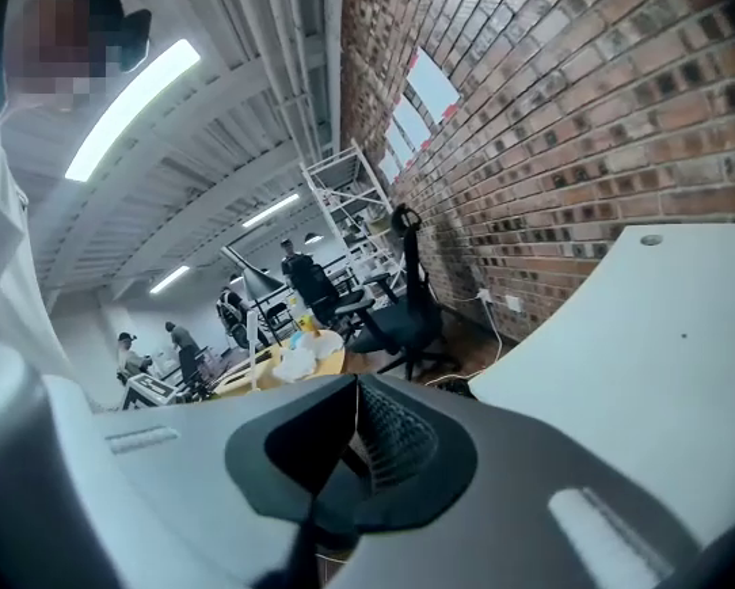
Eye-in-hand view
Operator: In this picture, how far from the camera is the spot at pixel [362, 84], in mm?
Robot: 1028
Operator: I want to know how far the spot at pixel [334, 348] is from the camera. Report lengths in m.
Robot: 0.682
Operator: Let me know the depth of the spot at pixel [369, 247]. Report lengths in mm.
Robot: 2137
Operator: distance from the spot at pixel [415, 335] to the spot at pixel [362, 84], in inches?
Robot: 69.6
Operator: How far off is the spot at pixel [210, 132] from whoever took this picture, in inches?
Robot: 63.1
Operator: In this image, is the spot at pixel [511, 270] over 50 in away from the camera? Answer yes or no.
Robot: No
